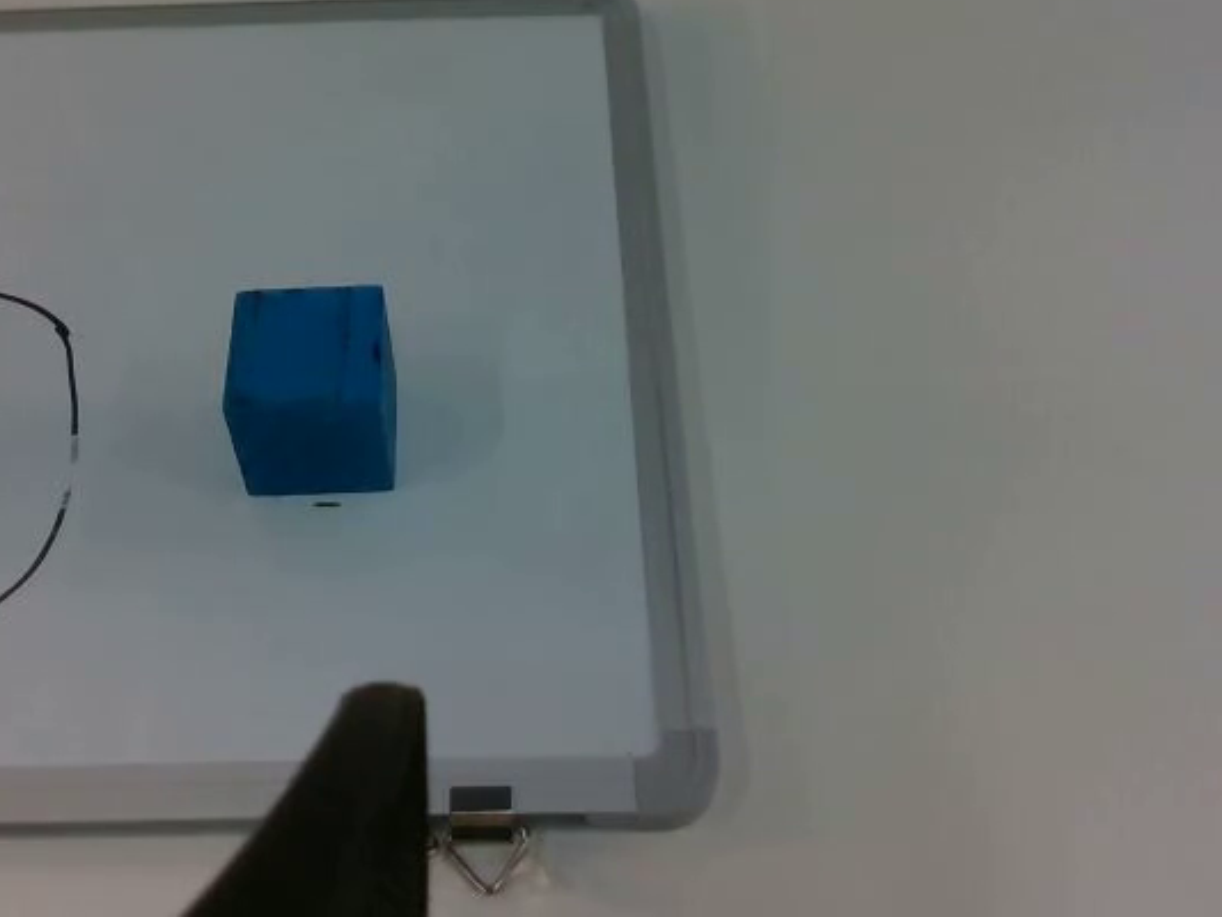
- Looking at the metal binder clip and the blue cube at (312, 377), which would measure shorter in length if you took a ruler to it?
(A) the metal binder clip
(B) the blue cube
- A
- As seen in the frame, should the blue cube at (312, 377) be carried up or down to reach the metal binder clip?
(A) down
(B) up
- A
